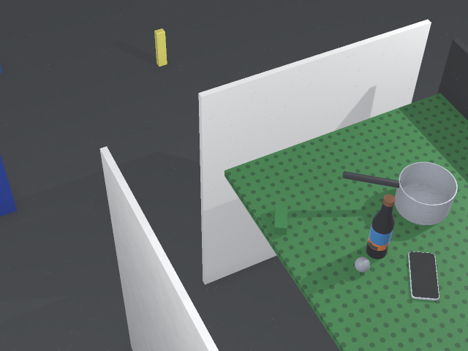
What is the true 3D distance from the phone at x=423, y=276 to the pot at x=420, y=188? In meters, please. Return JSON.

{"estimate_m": 0.33}

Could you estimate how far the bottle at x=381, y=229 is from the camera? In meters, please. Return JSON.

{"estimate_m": 2.13}

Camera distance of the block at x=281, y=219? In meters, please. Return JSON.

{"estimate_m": 2.28}

